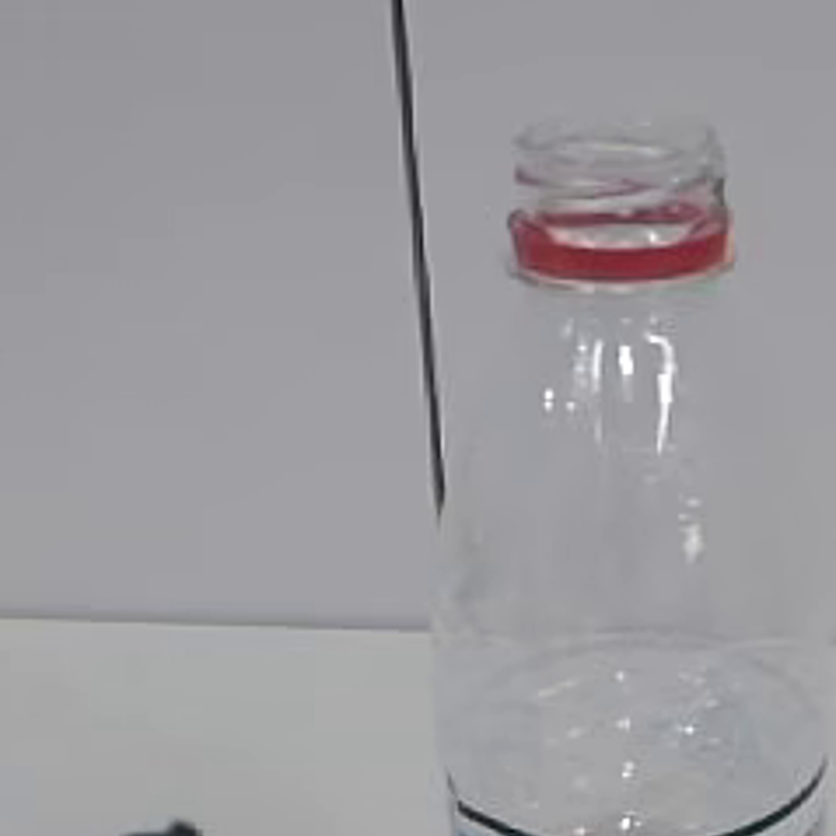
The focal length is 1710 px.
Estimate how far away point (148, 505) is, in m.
0.553
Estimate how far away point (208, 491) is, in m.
0.548
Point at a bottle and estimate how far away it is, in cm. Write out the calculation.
Position in the image: (631, 648)
Endpoints: (445, 764), (823, 764)
Size in the image = 823 - 445 = 378 px
Actual size ≈ 5.8 cm
Depth = focal length * actual size / size in the image = 1710 * 5.8 / 378 = 26.2 cm
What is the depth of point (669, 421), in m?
0.239
